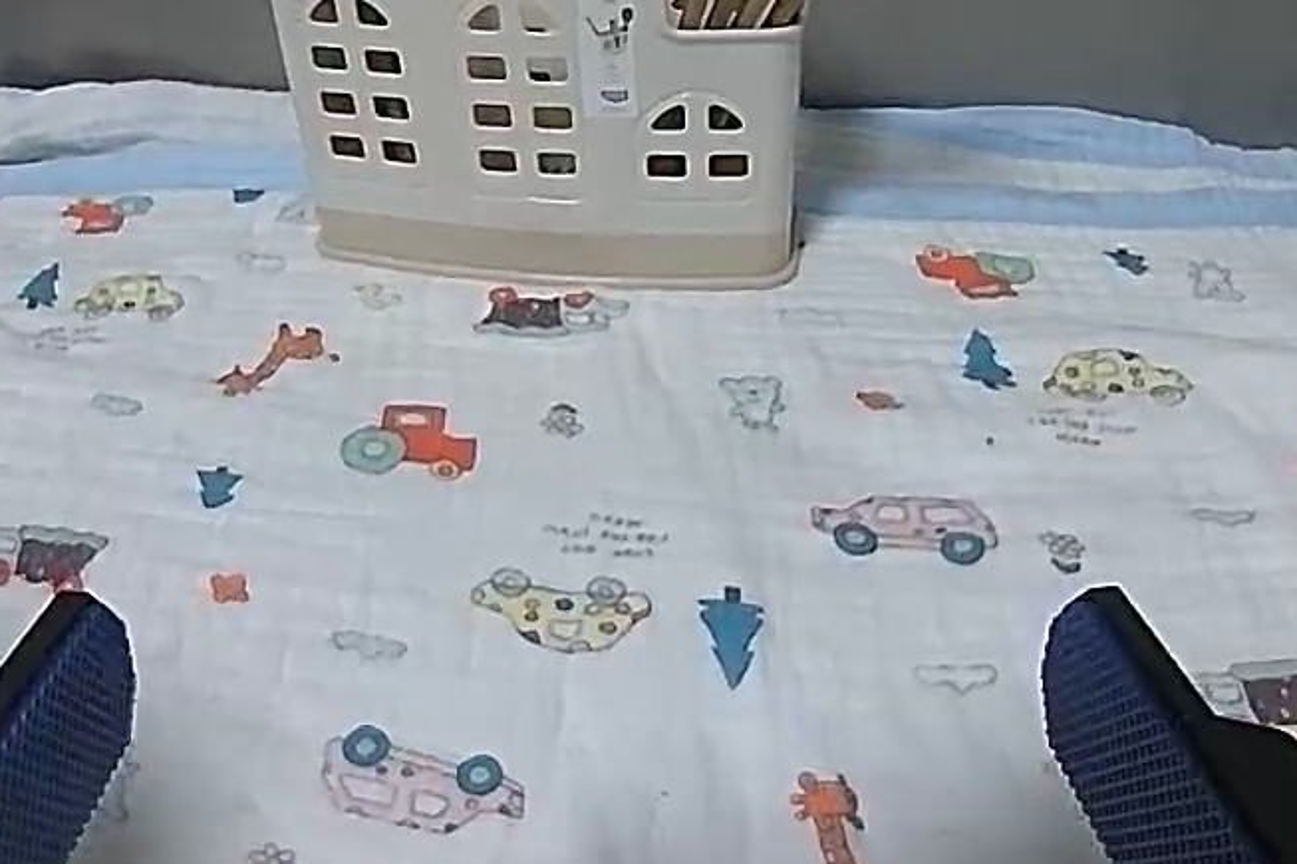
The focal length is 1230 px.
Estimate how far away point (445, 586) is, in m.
0.352
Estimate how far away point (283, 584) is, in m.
0.356
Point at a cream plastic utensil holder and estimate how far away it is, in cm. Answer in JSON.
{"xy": [499, 98], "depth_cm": 43.1}
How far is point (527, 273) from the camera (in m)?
0.474
